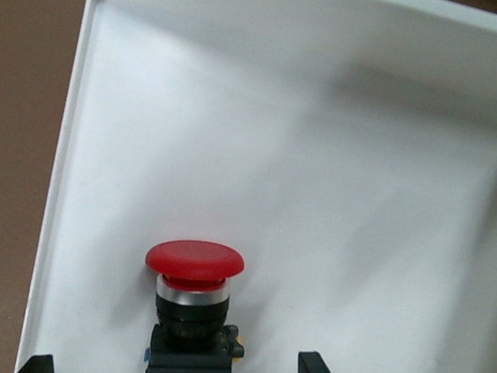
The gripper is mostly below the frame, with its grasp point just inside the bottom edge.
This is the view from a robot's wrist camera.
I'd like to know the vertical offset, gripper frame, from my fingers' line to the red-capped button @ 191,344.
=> Jog 9 mm up.
